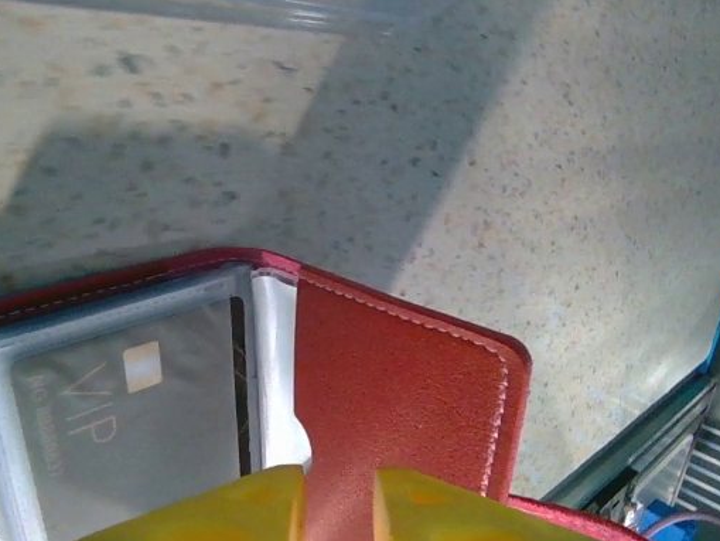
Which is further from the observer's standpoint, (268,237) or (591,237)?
(591,237)

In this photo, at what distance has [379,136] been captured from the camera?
171 millimetres

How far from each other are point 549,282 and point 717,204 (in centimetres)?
25.0

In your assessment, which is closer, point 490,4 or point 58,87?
point 58,87

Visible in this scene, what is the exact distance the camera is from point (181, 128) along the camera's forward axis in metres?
0.126

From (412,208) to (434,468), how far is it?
97 mm

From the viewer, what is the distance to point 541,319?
28.5 cm

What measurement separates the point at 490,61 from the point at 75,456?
0.581 ft

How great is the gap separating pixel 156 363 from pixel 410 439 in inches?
2.37

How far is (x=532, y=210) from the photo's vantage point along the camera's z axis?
24.7 cm

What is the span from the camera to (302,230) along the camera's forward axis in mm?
160

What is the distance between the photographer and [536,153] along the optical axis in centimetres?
23.6

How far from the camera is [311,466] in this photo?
14.4cm

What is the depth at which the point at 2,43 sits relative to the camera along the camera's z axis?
0.098 m

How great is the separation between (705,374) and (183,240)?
0.652m

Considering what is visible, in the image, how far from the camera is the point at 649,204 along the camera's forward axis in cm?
34.1

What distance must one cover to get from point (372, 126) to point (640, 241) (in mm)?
250

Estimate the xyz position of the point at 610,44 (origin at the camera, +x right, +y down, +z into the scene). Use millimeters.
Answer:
(110, -100, 252)

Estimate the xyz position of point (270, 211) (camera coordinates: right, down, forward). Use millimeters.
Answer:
(-25, -16, 150)

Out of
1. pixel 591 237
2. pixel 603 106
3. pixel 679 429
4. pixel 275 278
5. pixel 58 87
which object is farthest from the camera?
pixel 679 429

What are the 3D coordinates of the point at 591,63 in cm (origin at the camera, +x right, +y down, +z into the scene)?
(10.0, -9.0, 24.6)

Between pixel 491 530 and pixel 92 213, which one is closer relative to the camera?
pixel 491 530

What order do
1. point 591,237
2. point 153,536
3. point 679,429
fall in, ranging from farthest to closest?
1. point 679,429
2. point 591,237
3. point 153,536
